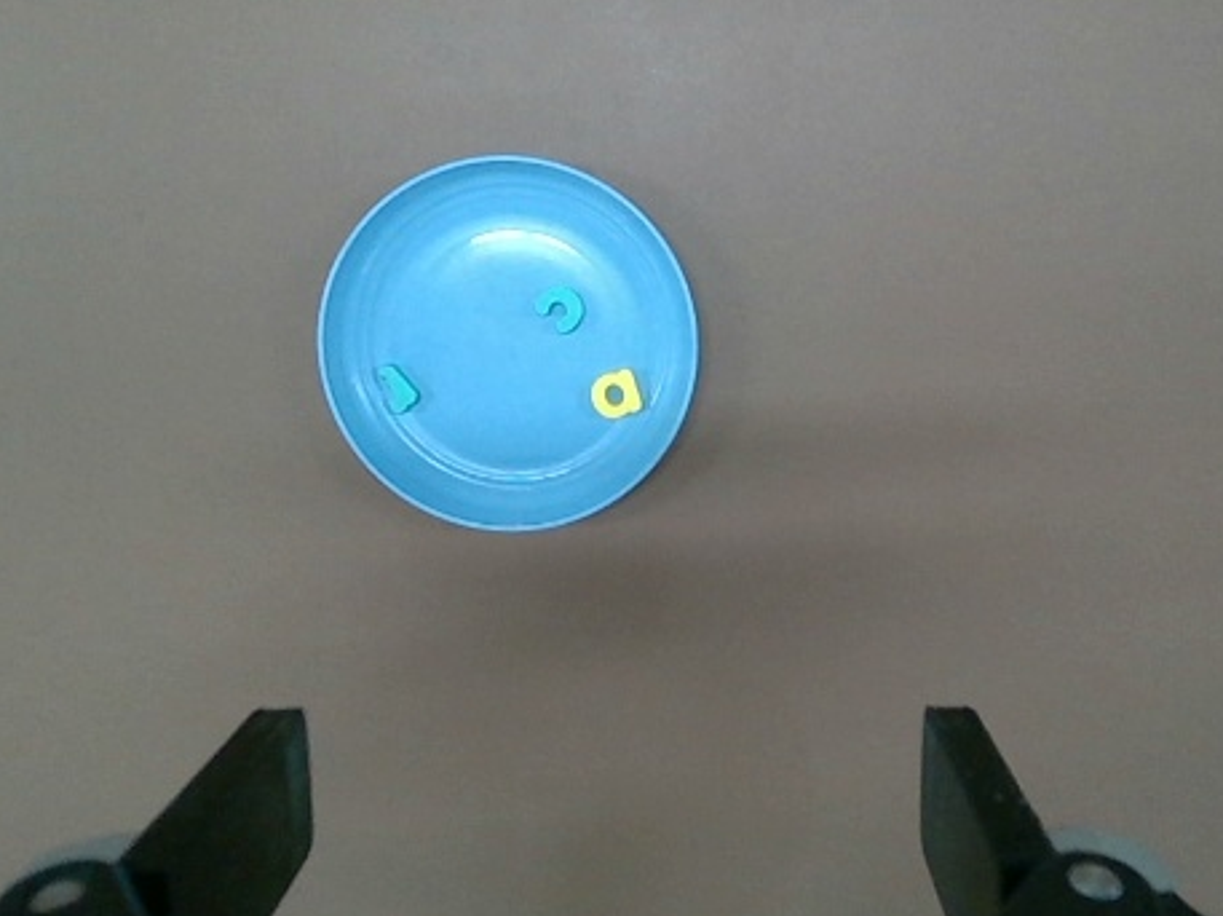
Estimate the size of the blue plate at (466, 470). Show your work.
Real size ≈ 20.1 cm
Edges: (317, 344), (699, 344)
Size in the image = 699 - 317 = 382 px
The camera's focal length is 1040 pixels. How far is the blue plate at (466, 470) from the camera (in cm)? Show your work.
Depth = focal length × real size / size in the image = 1040 × 20.1 / 382 = 54.7 cm
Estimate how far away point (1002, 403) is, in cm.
57.4
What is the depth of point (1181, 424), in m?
0.58
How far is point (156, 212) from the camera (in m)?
0.56
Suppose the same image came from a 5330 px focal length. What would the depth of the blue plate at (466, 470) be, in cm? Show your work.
Depth = focal length × real size / size in the image = 5330 × 20.1 / 382 = 280.5 cm
